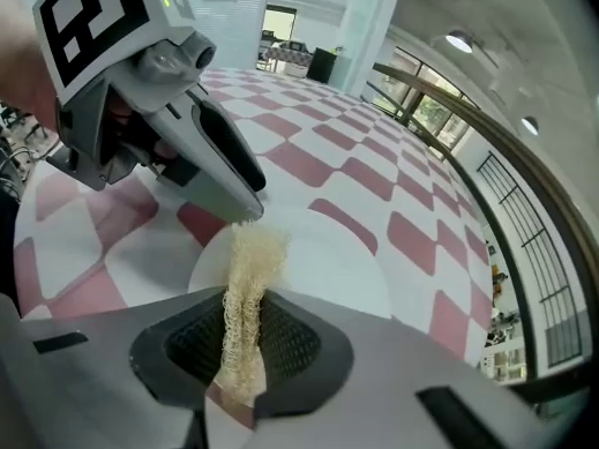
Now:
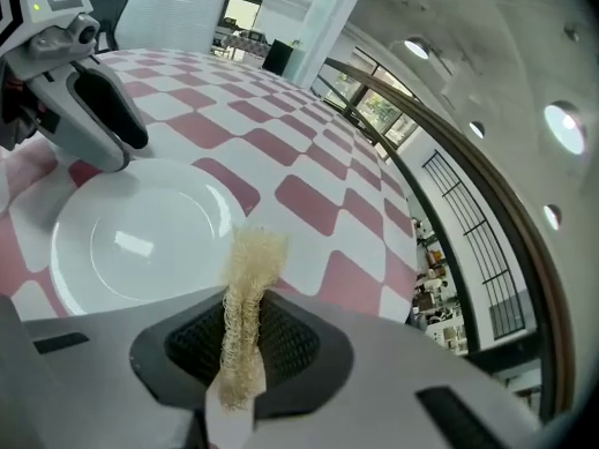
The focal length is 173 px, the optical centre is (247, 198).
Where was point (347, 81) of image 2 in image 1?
[390, 82]
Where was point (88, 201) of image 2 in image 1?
[220, 259]
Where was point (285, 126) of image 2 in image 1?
[371, 152]
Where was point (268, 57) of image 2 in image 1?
[311, 66]
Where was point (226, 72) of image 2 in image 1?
[292, 90]
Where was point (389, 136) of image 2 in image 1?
[440, 138]
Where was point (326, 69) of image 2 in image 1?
[373, 74]
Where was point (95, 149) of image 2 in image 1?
[235, 205]
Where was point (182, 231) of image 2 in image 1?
[327, 287]
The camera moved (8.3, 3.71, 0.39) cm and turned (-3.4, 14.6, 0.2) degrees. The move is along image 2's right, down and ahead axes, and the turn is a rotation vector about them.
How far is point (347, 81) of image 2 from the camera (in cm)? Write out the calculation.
Match in image 1: (390, 82)
Lens distortion: too large to triangulate
Depth ≈ 407.5 cm
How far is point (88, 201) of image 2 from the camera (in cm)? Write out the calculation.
Match in image 1: (220, 259)
Lens distortion: too large to triangulate
Depth ≈ 11.7 cm
